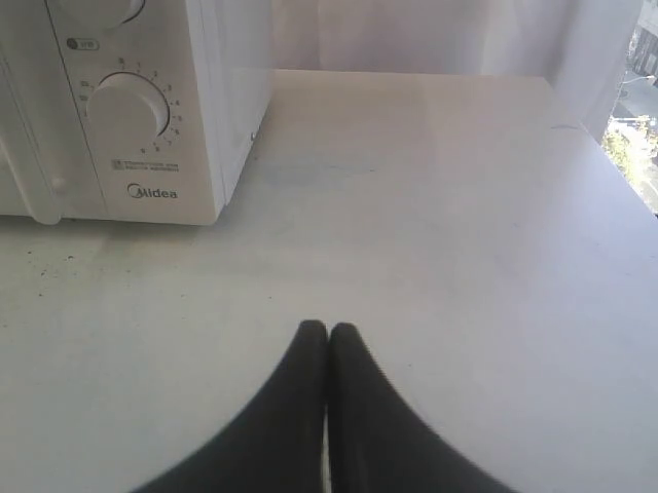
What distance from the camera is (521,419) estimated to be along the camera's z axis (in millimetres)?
281

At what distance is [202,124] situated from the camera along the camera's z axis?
1.132 feet

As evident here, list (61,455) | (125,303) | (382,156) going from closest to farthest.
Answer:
1. (61,455)
2. (125,303)
3. (382,156)

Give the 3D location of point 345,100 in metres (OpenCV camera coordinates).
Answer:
(0.023, -0.159, 0.648)

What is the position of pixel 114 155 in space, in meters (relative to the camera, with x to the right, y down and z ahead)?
(-0.149, -0.048, 0.357)

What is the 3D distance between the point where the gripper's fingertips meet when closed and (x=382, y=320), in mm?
225

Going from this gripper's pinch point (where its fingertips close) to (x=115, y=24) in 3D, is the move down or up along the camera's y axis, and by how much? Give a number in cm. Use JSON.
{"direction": "up", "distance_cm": 14.6}

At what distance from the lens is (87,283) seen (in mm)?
370

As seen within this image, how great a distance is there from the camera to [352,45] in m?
0.77

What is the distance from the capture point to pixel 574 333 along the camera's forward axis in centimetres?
33.1

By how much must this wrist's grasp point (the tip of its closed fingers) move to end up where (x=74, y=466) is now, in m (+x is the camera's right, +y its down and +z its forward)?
(-0.128, 0.091, 0.139)

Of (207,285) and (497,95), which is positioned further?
(497,95)

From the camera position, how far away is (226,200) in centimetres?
42.1

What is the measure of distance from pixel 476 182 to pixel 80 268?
0.35 meters

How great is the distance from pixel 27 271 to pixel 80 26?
0.19 metres

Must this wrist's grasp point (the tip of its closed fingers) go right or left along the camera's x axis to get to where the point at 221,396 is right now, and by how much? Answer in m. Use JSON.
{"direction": "left", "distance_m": 0.060}

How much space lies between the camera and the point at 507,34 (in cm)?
73.7

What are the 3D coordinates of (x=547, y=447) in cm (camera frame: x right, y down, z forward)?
(11.5, 11.6, 26.7)

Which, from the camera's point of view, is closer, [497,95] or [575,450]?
[575,450]

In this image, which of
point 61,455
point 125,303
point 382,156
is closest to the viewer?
point 61,455

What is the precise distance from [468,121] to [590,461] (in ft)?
1.36

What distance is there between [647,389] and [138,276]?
1.114 feet

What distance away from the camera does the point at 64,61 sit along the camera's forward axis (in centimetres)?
31.5

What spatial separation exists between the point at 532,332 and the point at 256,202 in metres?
0.25

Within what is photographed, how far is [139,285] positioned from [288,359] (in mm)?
303

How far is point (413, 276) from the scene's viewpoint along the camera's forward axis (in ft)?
1.23

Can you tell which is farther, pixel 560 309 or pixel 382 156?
pixel 382 156
